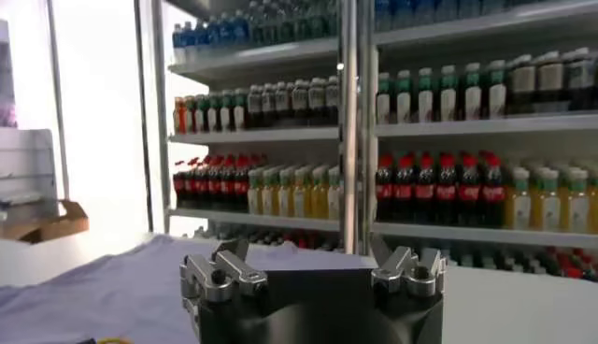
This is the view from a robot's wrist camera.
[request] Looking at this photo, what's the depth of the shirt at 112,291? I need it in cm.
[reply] 40.1
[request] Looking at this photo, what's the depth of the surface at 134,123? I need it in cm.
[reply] 209.1
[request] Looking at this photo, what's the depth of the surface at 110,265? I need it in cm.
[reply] 46.1
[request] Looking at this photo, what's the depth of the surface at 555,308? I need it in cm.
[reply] 41.2
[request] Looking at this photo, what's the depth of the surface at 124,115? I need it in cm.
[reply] 210.3
